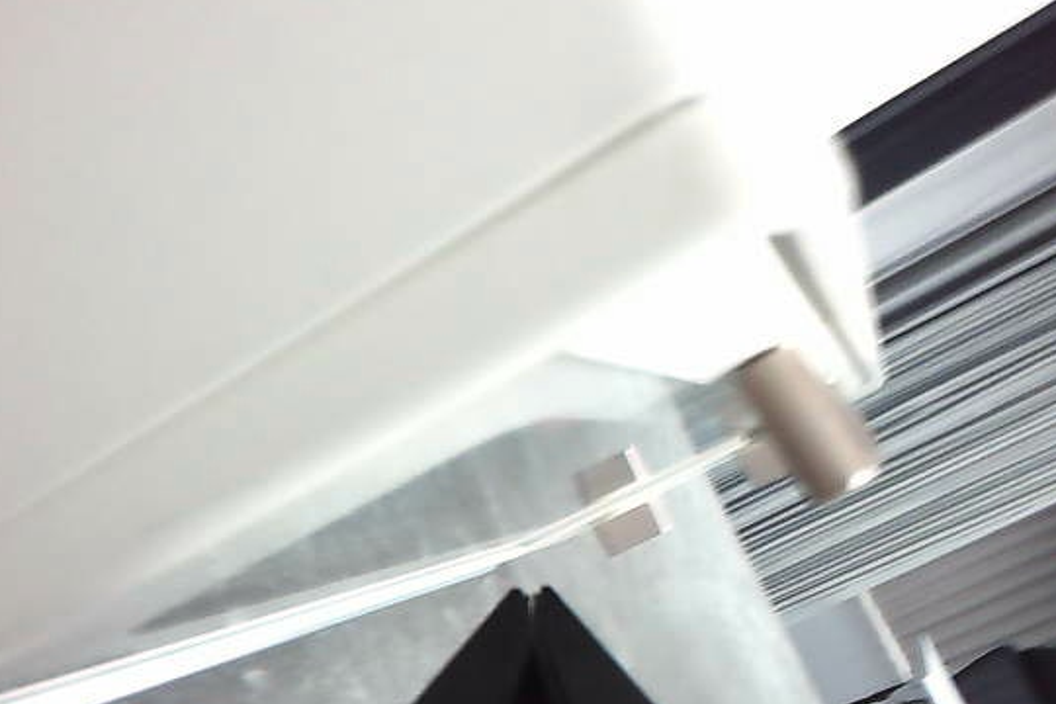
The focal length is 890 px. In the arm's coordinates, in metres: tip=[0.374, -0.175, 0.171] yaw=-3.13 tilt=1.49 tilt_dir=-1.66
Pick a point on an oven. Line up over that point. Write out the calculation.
Oven: pixel (284, 221)
Where the gripper would land: below the picture
Offset right in the picture ≈ -0.061 m
Offset up in the picture ≈ -0.006 m, ignoring height (the point only appears above the landing spot because of the viewpoint)
Picture right, in the arm's axes = (cos(yaw), sin(yaw)) = (cos(-3.13), sin(-3.13)) = (-1.000, -0.012)
Picture up, in the arm's axes = (-sin(yaw), cos(yaw)) = (0.012, -1.000)
Move = offset right × picture right + offset up × picture up = -0.061 × (-1.000, -0.012) + (-0.006) × (0.012, -1.000) = (0.061, 0.007) m
Goal = tip + move = (0.374, -0.175) + (0.061, 0.007) = (0.435, -0.168) m
Length of the move = √(0.061² + 0.007²) = 0.061 m
Lined up before the move (within 0.02 m)? 0.061 ≥ 0.02, so no
